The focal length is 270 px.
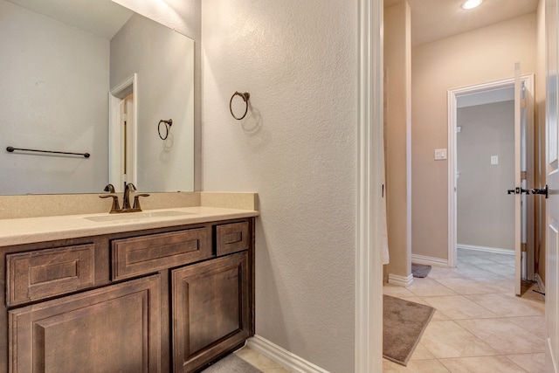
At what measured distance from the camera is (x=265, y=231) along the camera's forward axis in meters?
1.55

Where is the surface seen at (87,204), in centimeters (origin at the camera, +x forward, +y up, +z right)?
(143, -10, -102)

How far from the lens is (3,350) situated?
81 cm

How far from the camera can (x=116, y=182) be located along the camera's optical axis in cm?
155

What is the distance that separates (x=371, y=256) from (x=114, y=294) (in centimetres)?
104

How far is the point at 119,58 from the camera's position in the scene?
1.57 metres

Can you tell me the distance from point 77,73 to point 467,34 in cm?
373

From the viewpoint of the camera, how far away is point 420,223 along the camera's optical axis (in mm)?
3346

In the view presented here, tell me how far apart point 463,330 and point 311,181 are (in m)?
1.49

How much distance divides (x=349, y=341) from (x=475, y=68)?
10.7 ft

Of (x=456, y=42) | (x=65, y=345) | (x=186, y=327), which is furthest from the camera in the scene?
(x=456, y=42)

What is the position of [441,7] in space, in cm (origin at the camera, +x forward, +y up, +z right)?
(261, 174, 157)

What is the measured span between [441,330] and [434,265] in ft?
5.35

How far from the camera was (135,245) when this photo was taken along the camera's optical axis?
108cm

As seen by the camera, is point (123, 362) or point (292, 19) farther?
point (292, 19)

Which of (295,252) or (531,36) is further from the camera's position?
(531,36)

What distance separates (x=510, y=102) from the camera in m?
3.85

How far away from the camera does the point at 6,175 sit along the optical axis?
47.7 inches

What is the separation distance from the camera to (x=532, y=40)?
8.76 ft

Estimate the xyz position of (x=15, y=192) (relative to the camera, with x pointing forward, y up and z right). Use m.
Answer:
(1.23, -0.03, -1.21)

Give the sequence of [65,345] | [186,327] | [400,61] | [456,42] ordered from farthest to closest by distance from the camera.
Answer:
[456,42], [400,61], [186,327], [65,345]

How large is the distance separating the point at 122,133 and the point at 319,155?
117 cm

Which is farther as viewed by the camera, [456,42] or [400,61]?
[456,42]
